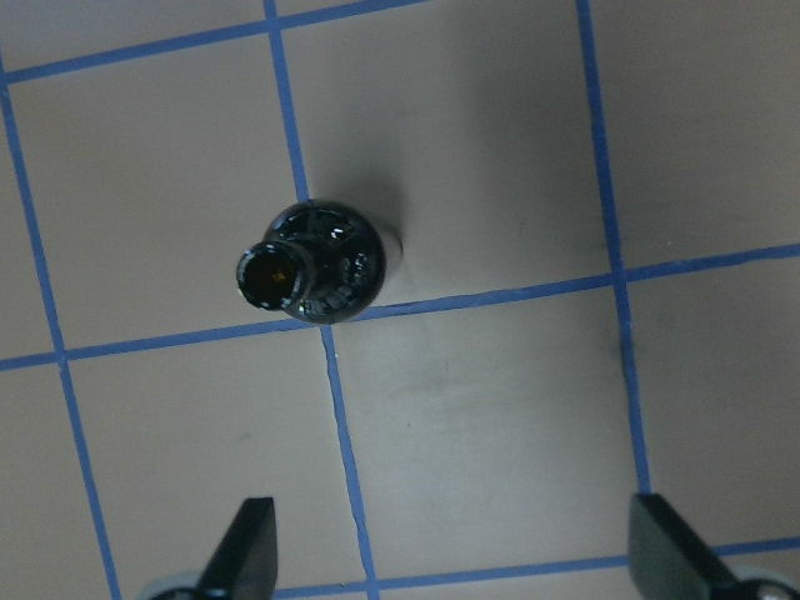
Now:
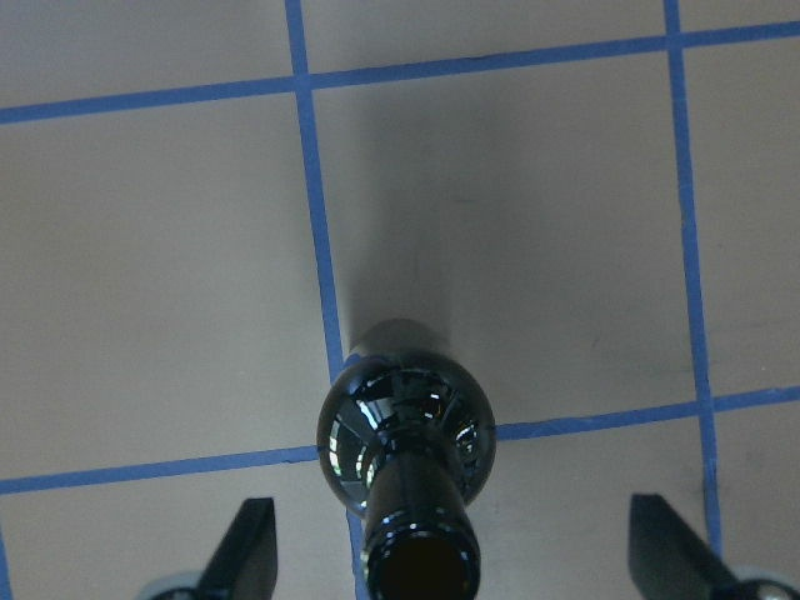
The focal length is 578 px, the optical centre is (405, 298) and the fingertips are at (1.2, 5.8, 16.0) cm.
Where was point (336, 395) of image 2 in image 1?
[269, 231]
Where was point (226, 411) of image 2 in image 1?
[230, 292]
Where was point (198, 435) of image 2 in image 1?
[210, 311]
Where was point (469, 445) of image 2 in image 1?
[360, 265]
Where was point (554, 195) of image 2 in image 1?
[482, 103]
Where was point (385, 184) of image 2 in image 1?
[343, 103]
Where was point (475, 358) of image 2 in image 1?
[422, 241]
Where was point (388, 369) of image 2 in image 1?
[308, 209]
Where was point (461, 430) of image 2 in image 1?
[355, 254]
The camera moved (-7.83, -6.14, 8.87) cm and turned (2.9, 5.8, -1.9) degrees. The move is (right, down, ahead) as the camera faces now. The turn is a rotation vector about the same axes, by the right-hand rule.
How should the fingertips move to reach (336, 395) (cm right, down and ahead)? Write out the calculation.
Same point in image 1: (269, 231)
Lens distortion: small
Without the rotation = (269, 231) rotated by (-2.9, -5.8, 1.9) degrees = (208, 253)
Disparity in y = 253 − 395 = -142 px
Pixels from centre = 253 − 298 = -45 px
Depth = (focal length × move down − pixels from centre × move ahead) ÷ disparity = (578 × (-6.14) − (-45) × 8.87) ÷ (-142) = (-3548.92 − (-399.15)) ÷ (-142) = -3149.77 ÷ (-142) = 22.2 cm
Right of the camera = (x − centre x) × depth ÷ focal length = (336 − 405) × 22.2 ÷ 578 = -2.7 cm
Down from the camera = (y − centre y) × depth ÷ focal length = (395 − 298) × 22.2 ÷ 578 = 3.7 cm
Offset = (right, down, depth) − fingertips = (-2.7, 3.7, 22.2) − (1.2, 5.8, 16.0) = (-3.9, -2.1, 6.2) cm
Is that point where the fingertips would close? no
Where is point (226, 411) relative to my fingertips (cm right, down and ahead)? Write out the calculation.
Same point in image 1: (230, 292)
Lens distortion: small
Without the rotation = (230, 292) rotated by (-2.9, -5.8, 1.9) degrees = (164, 315)
Disparity in y = 315 − 411 = -96 px
Pixels from centre = 315 − 298 = 17 px
Depth = (focal length × move down − pixels from centre × move ahead) ÷ disparity = (578 × (-6.14) − 17 × 8.87) ÷ (-96) = (-3548.92 − 150.79) ÷ (-96) = -3699.71 ÷ (-96) = 38.5 cm
Right of the camera = (x − centre x) × depth ÷ focal length = (226 − 405) × 38.5 ÷ 578 = -11.9 cm
Down from the camera = (y − centre y) × depth ÷ focal length = (411 − 298) × 38.5 ÷ 578 = 7.5 cm
Offset = (right, down, depth) − fingertips = (-11.9, 7.5, 38.5) − (1.2, 5.8, 16.0) = (-13.1, 1.7, 22.5) cm
Is that point where the fingertips would close? no
